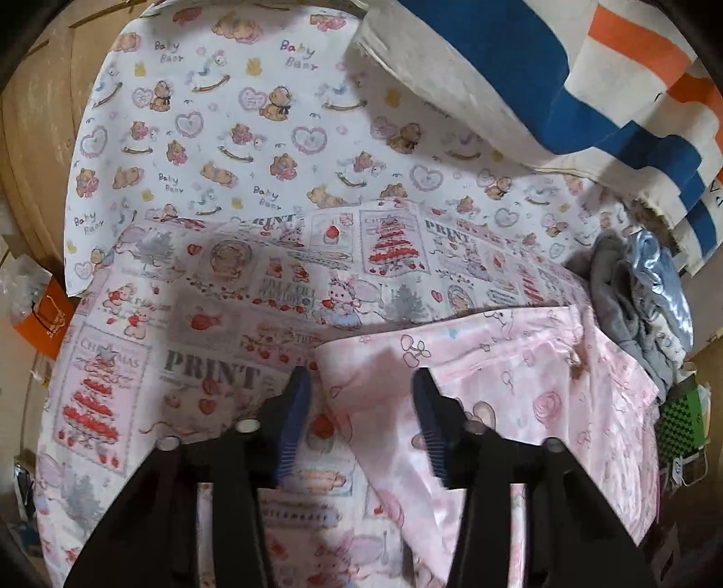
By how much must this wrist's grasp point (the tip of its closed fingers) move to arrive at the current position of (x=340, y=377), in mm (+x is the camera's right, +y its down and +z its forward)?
(-9, 2, 2)

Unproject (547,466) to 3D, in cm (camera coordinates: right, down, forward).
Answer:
(5.1, 4.5, 5.3)

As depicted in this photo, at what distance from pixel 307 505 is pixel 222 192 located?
1.037ft

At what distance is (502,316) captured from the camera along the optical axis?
0.201 metres

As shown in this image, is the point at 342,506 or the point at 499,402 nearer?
the point at 342,506

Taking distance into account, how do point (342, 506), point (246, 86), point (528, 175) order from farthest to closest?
1. point (528, 175)
2. point (246, 86)
3. point (342, 506)

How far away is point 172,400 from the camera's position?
108mm

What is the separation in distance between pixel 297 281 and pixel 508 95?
0.192m

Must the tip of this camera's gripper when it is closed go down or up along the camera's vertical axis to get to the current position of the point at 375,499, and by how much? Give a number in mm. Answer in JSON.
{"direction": "down", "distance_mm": 64}

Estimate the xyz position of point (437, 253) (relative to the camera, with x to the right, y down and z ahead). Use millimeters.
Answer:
(66, -41, 228)

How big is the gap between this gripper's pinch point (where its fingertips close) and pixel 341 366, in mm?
10

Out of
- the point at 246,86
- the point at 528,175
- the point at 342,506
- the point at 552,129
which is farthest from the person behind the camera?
the point at 528,175

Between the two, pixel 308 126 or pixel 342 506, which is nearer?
pixel 342 506

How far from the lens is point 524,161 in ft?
0.610

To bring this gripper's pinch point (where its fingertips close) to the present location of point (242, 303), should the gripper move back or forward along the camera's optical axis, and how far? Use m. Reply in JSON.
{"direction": "forward", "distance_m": 0.021}

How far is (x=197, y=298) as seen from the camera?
14.0 centimetres

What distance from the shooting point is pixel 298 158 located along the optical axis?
0.251 m

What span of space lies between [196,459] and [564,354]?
282 millimetres

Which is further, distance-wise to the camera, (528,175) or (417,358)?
(528,175)

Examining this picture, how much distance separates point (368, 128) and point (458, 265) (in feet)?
0.503

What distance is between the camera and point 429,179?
27.1 cm

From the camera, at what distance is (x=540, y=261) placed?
0.312 meters

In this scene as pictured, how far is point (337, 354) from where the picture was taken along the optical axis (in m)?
0.135

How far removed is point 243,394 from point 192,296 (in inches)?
2.56

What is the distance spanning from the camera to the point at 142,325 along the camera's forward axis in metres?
0.119

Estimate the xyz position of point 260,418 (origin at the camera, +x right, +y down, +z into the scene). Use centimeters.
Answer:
(-3.2, 3.8, 8.0)

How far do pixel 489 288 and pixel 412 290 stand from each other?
0.286ft
